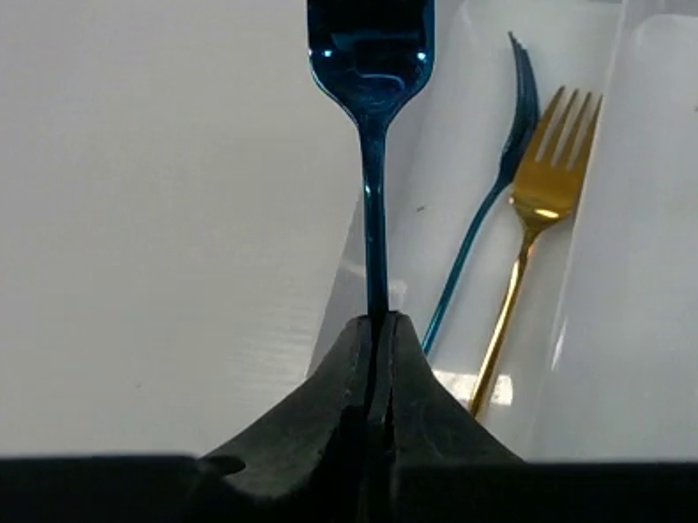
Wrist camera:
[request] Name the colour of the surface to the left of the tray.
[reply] Off-white or light grey
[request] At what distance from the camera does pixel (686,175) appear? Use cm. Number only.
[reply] 25.0
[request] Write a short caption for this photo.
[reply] Gripper holding a shiny utensil near a tray
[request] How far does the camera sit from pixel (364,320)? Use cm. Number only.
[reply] 14.2
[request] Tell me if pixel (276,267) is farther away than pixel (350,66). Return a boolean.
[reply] true
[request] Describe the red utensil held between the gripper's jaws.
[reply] The utensil in the jaws is not red but a shiny metallic blue, with a slim handle.
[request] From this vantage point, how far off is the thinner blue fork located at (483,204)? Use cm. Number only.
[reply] 27.5
